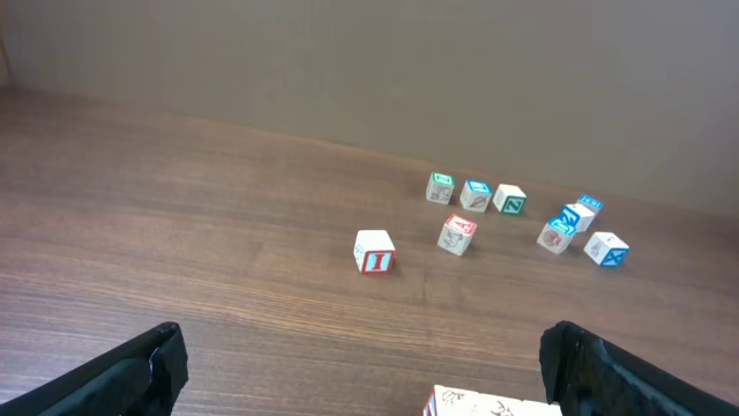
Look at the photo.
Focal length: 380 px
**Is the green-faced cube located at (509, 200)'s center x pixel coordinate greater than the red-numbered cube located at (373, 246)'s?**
yes

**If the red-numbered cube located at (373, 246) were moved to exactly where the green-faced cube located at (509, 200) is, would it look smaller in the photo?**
yes

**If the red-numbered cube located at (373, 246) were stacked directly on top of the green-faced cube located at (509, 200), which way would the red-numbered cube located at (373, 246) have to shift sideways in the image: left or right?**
right

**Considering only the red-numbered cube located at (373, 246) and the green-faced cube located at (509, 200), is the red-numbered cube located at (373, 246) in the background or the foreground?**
the foreground

